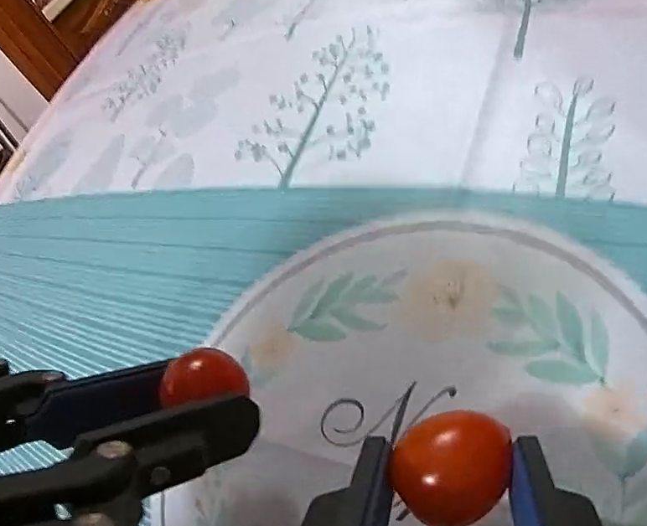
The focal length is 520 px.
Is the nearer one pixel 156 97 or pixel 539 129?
pixel 539 129

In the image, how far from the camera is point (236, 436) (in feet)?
0.430

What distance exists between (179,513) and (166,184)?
0.184 metres

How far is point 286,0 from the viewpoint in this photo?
372 mm

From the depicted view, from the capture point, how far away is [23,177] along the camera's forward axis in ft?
1.471

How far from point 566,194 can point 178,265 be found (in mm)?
177

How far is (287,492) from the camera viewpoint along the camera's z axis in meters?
0.160

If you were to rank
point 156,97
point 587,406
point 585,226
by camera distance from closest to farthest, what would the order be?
point 587,406
point 585,226
point 156,97

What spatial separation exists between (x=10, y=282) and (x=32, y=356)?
0.100 metres

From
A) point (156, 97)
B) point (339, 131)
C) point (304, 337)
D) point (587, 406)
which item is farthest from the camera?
point (156, 97)

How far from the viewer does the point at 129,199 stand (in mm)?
304

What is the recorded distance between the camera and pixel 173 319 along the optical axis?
0.746 feet

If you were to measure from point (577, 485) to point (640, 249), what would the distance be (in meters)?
0.082

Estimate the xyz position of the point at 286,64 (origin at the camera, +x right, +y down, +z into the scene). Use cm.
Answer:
(-2.8, -12.4, 30.6)

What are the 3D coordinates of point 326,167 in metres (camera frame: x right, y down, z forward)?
(0.000, -0.044, 0.234)

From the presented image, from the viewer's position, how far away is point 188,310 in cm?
22.6

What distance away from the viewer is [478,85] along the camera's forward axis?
22.1cm

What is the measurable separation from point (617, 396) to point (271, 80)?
0.260m

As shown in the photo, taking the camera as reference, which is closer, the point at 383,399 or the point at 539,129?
the point at 383,399

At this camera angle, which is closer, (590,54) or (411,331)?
(411,331)

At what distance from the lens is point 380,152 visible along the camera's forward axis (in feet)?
0.733

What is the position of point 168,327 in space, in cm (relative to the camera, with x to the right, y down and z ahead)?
(-7.2, 2.7, 22.7)

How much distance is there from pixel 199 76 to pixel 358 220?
221mm
